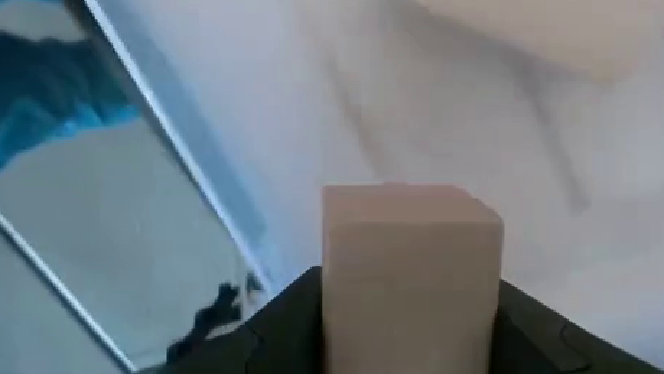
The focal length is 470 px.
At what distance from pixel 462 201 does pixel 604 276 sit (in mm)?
90

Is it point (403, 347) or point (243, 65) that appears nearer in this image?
point (403, 347)

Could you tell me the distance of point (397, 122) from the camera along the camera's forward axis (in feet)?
0.469

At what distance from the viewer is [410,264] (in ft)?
0.247

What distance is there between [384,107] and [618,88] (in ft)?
0.208

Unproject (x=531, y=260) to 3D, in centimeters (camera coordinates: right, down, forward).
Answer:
(6.6, 2.4, 15.1)

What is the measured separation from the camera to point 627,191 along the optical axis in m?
0.133

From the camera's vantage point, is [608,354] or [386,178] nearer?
[608,354]

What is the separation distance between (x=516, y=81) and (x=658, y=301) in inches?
3.43

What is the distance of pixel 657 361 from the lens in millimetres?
155

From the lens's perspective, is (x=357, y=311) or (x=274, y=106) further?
(x=274, y=106)

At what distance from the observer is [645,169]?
129 mm

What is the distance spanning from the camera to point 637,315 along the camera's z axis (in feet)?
0.490

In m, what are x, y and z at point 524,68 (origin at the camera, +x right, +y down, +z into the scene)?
(0.053, -0.032, 0.127)

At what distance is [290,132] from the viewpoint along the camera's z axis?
0.154 m

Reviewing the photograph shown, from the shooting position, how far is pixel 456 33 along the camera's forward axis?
0.128 meters

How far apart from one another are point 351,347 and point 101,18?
13.6cm
